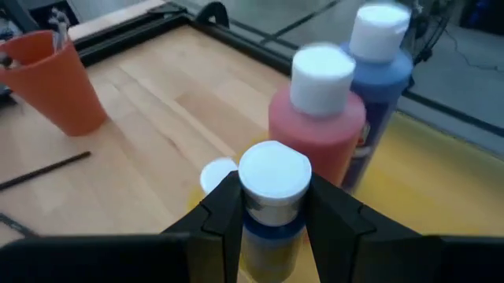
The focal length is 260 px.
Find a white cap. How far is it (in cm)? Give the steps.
Location: (382, 20)
Edge pixels: (354, 25), (402, 37)
Size in pixels = sqrt((402 - 354)^2 + (37 - 25)^2) = 49 px
Actual size: about 2.7 cm
Depth = focal length * actual size / size in pixels = 260 * 2.7 / 49 = 14.3 cm
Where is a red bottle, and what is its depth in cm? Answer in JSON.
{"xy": [317, 111], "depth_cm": 11.2}
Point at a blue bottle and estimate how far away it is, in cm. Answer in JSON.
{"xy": [383, 67], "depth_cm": 14.2}
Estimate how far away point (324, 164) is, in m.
0.126
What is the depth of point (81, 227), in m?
0.243
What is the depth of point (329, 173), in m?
0.133
